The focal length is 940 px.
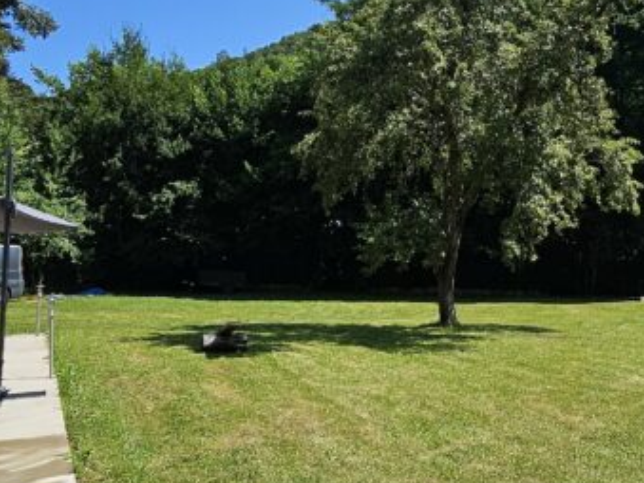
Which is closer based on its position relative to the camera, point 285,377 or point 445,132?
point 285,377

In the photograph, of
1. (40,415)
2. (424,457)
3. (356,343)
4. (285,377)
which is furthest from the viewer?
(356,343)

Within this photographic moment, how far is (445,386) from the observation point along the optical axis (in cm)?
945

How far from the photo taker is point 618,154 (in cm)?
1502

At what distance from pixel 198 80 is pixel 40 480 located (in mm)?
26460

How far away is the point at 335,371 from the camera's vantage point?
1051 centimetres

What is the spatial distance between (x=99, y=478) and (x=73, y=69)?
89.2ft

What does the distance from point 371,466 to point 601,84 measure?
404 inches

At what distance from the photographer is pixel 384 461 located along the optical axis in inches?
255

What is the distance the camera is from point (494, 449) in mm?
6719

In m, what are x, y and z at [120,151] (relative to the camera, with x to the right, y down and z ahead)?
(-5.87, -2.71, 28.40)

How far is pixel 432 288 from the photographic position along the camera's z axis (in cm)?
2909

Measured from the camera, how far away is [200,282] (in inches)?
1116

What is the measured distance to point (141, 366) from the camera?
1085cm

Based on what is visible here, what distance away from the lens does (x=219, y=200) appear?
93.0 ft

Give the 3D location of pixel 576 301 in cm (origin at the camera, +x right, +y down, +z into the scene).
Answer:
(672, 157, 2416)

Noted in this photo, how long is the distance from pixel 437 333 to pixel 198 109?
16.4 meters

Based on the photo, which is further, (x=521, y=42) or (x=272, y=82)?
(x=272, y=82)

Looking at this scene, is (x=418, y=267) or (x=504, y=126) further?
(x=418, y=267)

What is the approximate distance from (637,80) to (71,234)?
16335 mm

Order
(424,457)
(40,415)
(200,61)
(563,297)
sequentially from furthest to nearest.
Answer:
(200,61) > (563,297) > (40,415) > (424,457)

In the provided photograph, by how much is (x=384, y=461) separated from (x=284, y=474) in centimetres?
74

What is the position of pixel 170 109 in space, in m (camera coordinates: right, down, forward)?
(-4.54, -4.06, 28.96)
